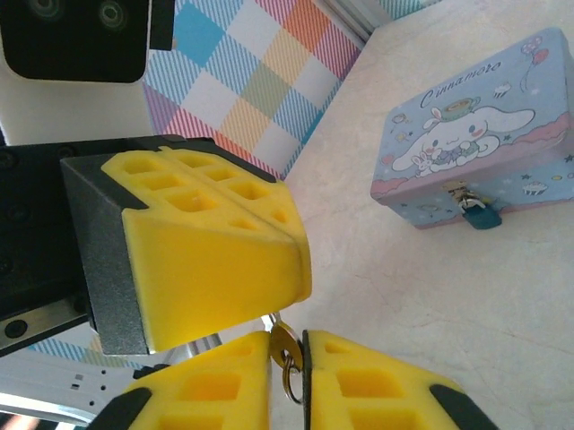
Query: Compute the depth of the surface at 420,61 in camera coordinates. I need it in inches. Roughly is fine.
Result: 22
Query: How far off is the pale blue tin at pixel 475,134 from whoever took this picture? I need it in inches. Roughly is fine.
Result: 12
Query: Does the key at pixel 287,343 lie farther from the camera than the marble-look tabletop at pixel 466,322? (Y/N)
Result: N
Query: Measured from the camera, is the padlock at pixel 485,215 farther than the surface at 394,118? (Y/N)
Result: N
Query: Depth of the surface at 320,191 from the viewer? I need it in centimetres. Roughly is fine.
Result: 61
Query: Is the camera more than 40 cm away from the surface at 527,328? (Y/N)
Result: N
